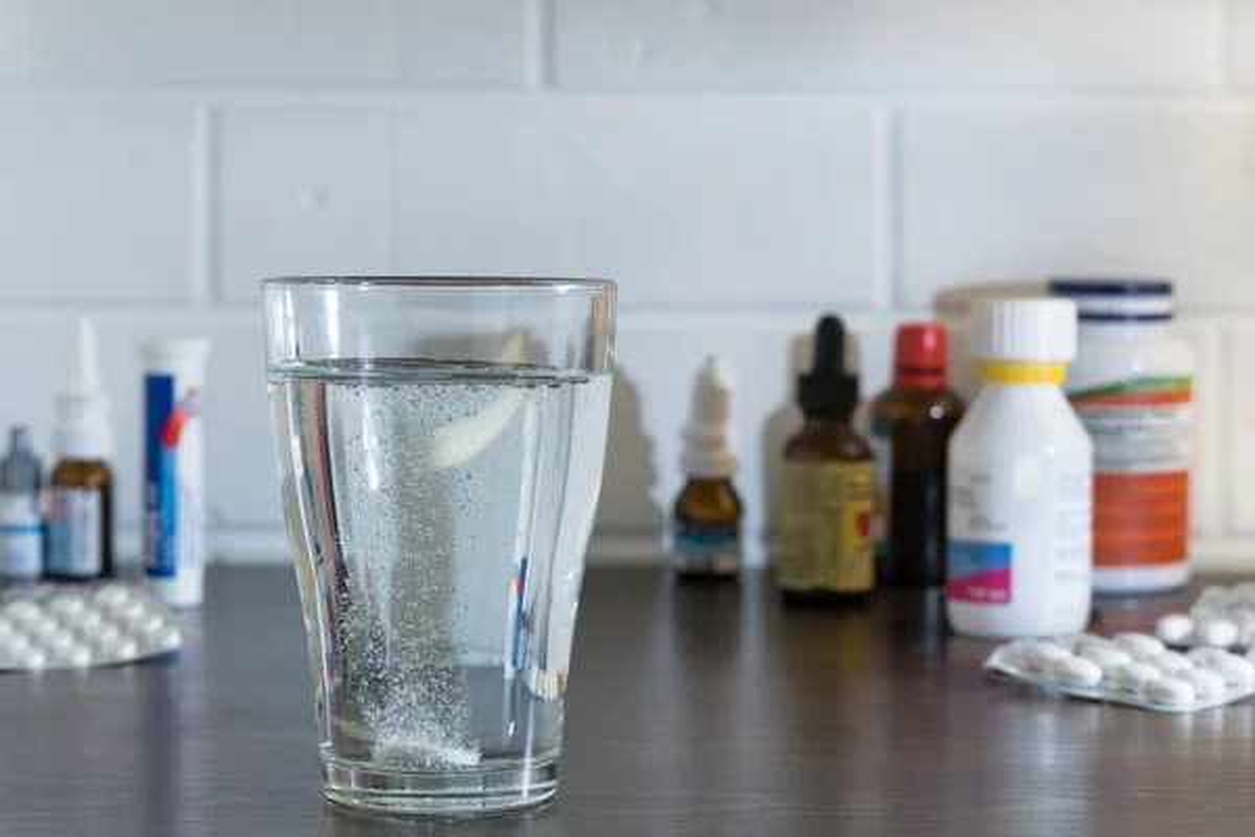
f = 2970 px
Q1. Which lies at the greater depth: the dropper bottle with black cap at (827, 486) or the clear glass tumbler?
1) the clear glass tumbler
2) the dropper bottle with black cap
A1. 2)

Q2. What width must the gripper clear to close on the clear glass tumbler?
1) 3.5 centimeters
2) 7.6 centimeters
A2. 2)

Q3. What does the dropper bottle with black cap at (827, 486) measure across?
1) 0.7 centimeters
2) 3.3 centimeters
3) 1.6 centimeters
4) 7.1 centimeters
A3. 2)

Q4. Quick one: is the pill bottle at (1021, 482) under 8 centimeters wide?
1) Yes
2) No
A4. 1)

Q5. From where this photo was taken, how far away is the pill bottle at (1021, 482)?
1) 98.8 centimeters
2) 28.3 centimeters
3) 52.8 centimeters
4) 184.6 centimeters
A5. 1)

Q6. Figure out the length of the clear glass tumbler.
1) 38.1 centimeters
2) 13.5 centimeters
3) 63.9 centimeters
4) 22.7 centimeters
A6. 2)

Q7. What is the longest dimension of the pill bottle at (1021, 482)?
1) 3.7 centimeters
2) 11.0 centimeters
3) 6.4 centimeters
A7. 2)

